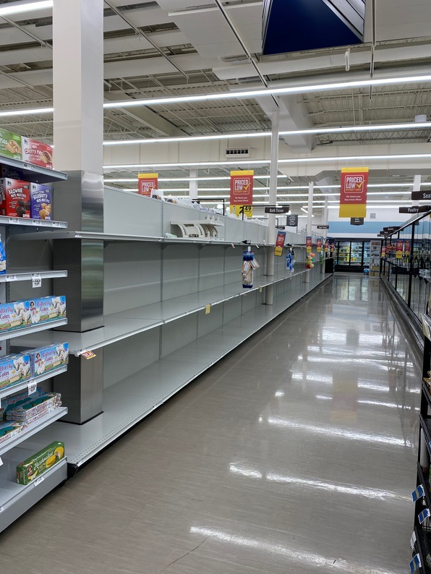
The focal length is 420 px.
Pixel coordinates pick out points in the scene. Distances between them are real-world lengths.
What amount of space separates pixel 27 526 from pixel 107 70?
352 inches

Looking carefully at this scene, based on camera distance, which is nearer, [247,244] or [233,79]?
[247,244]

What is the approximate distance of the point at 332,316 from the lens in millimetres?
10540

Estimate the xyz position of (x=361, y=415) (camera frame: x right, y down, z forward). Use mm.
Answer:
(1469, 1294, 4213)

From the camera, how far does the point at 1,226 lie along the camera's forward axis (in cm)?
268

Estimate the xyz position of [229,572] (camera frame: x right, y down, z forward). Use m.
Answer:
(0.07, 1.40, 2.05)

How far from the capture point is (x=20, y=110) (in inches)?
341

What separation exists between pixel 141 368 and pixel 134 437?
1394mm

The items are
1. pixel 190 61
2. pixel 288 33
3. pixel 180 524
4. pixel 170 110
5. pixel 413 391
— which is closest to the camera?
pixel 288 33

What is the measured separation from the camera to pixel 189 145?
1575cm

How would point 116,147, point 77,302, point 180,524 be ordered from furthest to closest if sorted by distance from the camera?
point 116,147, point 77,302, point 180,524

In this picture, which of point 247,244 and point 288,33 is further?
point 247,244

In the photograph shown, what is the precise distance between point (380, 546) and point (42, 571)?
1.76 m

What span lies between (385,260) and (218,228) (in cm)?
1961

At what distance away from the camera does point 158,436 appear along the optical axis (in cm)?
355

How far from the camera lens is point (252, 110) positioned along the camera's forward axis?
13.4 metres

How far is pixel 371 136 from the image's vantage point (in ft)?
51.8

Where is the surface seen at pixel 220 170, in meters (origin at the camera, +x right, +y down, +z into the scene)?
(0.26, -5.60, 20.15)

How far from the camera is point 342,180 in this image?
41.6 feet

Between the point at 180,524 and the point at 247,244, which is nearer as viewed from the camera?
the point at 180,524

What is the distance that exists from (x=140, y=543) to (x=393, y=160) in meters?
15.6

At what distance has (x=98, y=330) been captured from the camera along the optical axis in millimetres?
3407

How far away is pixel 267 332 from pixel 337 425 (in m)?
4.48
